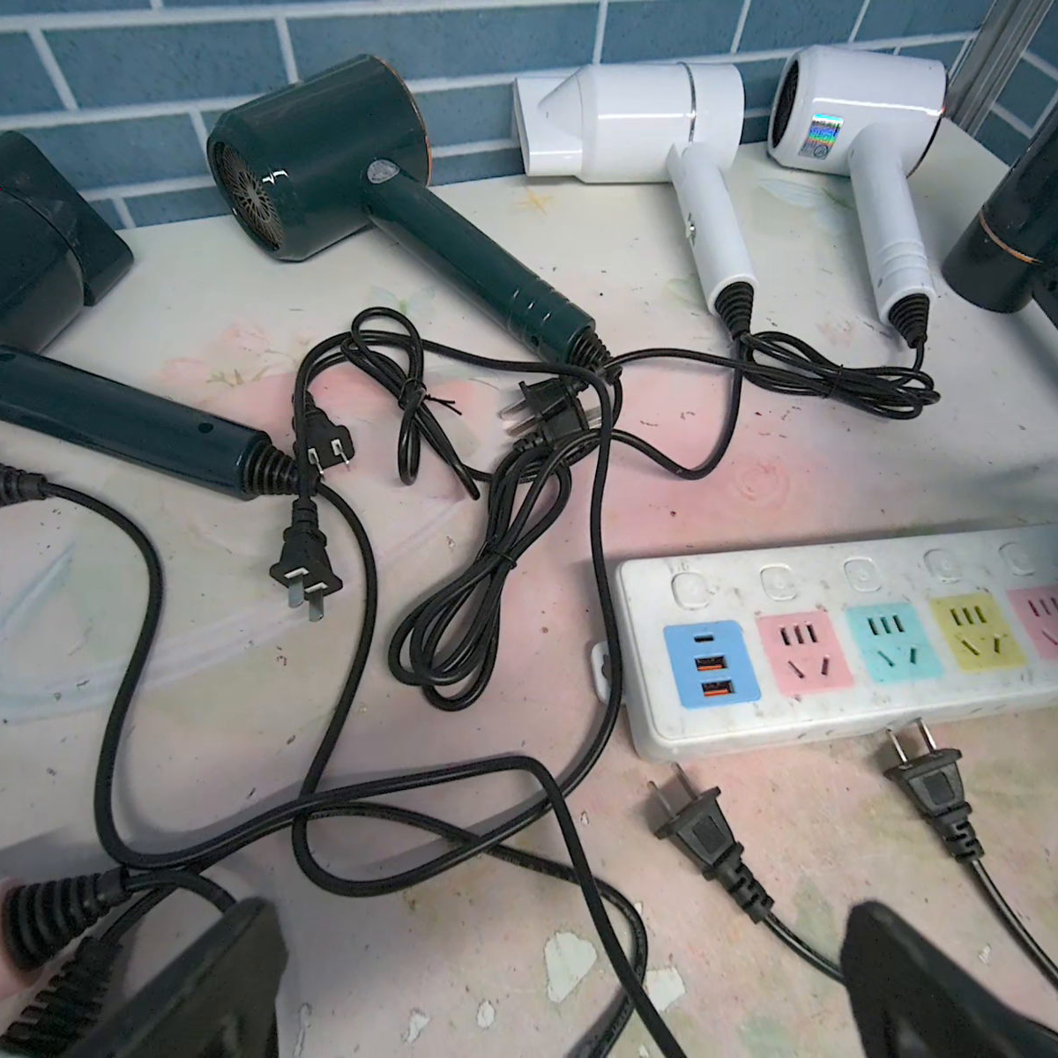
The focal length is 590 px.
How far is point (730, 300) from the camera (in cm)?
35.8
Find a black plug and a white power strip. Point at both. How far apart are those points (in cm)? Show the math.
Black plug: pixel (927, 777), depth ≈ 24.1 cm
White power strip: pixel (822, 641), depth ≈ 24.6 cm
Offset in the image plane ≈ 6.5 cm
Depth offset = 24.6 - 24.1 = 0.5 cm
Distance = √(offset in the image plane² + depth offset²) = √(6.5² + 0.5²) = 6.5 cm
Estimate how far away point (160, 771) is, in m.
0.224
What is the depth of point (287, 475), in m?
0.271
